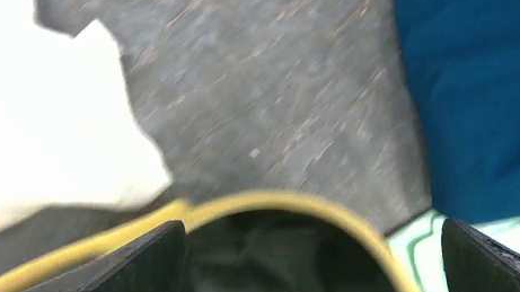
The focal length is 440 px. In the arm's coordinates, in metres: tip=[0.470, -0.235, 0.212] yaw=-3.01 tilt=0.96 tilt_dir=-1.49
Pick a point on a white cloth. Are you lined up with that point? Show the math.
White cloth: pixel (29, 106)
Spot straight below the gripper: (296, 219)
Gap right in the image ~ -0.180 m
Gap up in the image ~ 0.076 m
Image right, in the arm's axes = (cos(yaw), sin(yaw)) = (cos(-3.01), sin(-3.01)) = (-0.991, -0.131)
Image up, in the arm's axes = (-sin(yaw), cos(yaw)) = (0.131, -0.991)
Move = gap right * image right + gap up * image up = -0.180 * (-0.991, -0.131) + 0.076 * (0.131, -0.991) = (0.188, -0.052) m
Target = tip + move = (0.470, -0.235) + (0.188, -0.052) = (0.658, -0.287) m
Length of the move = sqrt(0.188**2 + (-0.052)**2) = 0.195 m
Lined up (within 0.02 m)? 0.195 >= 0.02, so no
